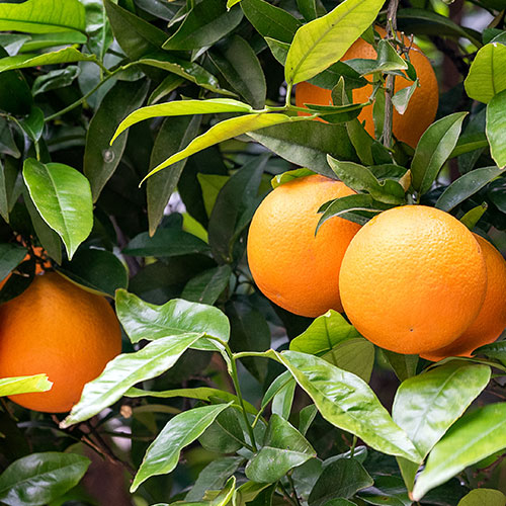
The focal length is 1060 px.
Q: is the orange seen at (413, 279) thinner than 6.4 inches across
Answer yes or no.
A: yes
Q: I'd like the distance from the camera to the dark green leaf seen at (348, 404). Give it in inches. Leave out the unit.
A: 21.5
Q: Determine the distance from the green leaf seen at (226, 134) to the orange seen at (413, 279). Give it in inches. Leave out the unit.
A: 5.0
